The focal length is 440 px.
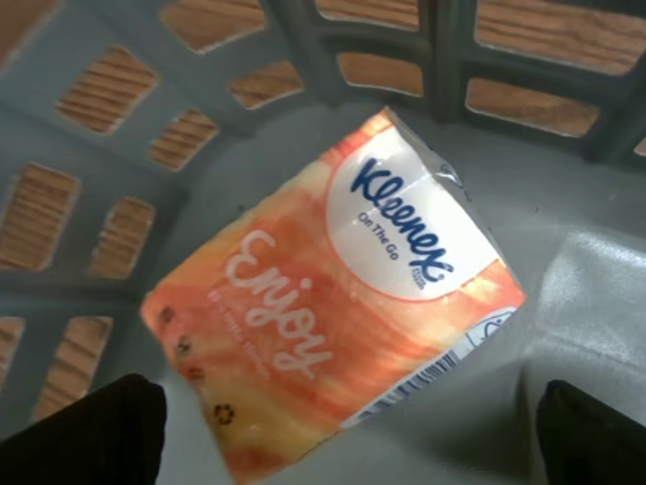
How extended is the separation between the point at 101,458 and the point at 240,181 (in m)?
0.074

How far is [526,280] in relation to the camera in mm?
103

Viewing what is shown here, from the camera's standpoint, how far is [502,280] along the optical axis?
87mm

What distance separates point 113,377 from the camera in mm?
123

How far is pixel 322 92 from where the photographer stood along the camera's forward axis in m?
0.109

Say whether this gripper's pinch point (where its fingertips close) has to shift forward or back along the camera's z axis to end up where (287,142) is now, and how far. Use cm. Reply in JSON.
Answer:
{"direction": "forward", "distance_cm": 2.5}

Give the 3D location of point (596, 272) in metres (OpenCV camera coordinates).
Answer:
(0.065, 0.007, 0.098)

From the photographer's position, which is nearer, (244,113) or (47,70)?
(47,70)

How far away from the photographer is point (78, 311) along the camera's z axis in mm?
108

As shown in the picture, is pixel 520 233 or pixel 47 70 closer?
pixel 47 70

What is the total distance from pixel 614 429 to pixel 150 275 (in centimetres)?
11.2

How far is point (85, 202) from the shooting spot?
3.91 inches

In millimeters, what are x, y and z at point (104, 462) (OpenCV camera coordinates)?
(-39, 40, 81)

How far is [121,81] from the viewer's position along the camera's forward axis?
90 mm

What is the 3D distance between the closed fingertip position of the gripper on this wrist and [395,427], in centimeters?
2.2

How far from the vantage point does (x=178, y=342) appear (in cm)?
10.1

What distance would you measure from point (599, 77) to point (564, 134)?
0.020 m

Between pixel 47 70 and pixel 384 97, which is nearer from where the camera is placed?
pixel 47 70

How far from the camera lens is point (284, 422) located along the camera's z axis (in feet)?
0.307

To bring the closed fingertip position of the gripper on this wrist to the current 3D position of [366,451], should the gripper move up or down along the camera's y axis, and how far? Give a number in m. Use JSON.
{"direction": "down", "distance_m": 0.019}

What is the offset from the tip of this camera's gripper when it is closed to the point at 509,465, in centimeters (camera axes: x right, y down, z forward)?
(3.9, 1.9, 0.5)

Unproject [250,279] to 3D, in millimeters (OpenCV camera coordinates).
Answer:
(-15, 8, 95)

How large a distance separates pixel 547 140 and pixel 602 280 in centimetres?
3.6

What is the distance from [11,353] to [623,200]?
138mm

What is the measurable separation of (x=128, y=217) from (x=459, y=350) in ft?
0.278
